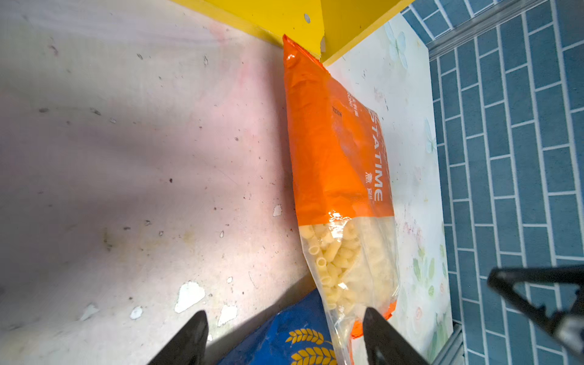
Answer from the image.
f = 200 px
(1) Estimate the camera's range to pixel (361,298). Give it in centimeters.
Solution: Roughly 16.6 cm.
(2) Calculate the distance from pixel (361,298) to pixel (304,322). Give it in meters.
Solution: Roughly 0.053 m.
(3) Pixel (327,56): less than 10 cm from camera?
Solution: No.
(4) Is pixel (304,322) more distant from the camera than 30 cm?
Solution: No.
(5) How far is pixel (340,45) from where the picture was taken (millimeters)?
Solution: Roughly 240 mm.
